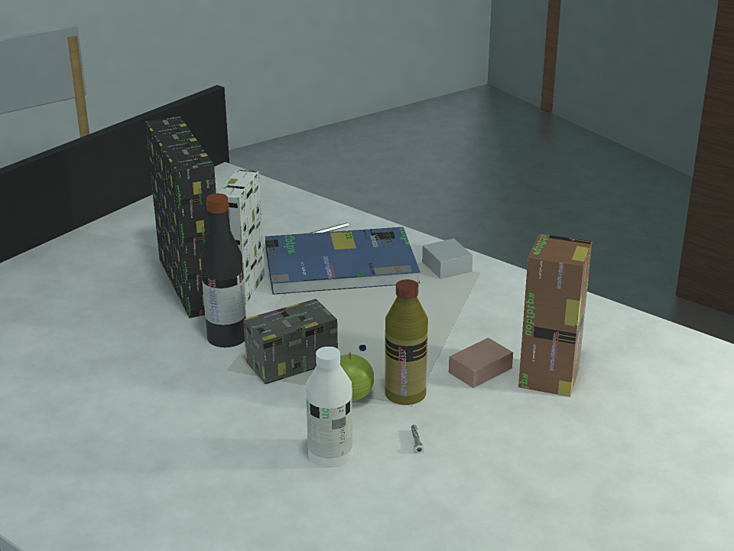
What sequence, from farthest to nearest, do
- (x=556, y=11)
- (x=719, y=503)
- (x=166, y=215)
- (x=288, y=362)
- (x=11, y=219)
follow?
(x=556, y=11)
(x=11, y=219)
(x=166, y=215)
(x=288, y=362)
(x=719, y=503)

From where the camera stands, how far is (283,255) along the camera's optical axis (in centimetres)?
194.5

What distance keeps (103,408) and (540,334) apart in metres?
0.60

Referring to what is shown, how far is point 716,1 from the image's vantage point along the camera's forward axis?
4.06m

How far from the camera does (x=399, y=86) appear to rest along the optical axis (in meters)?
4.96

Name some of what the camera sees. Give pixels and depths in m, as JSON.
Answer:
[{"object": "bottle", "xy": [329, 411], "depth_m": 1.455}]

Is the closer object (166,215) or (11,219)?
(166,215)

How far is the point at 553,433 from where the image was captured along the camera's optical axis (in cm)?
155.9

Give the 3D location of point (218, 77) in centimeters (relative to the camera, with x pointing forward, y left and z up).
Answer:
(444.9, 56.3, 74.8)

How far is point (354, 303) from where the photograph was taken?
1.85 m

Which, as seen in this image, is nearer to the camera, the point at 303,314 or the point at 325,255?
the point at 303,314

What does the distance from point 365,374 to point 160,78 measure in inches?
116.10

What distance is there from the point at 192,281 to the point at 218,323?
10.0 cm

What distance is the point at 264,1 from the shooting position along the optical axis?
4.42 meters

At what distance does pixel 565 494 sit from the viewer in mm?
1451

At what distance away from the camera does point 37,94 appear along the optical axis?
325.6cm

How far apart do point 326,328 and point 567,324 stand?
33.9 centimetres

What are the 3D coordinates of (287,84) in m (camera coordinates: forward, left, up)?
(4.640, 0.312, 0.753)
